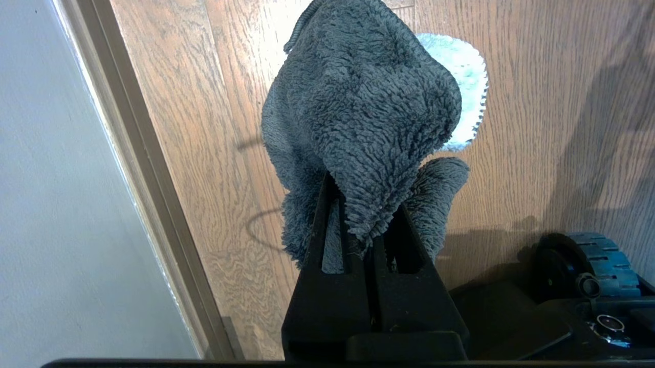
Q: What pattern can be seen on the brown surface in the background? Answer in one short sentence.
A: It has a wood grain pattern with seams between planks.
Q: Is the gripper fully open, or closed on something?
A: Closed on something
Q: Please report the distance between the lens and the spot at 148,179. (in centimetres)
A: 45.1
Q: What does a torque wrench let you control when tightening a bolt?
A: How much torque is applied
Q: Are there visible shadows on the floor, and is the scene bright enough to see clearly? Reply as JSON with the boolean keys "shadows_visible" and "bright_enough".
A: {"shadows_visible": true, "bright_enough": true}
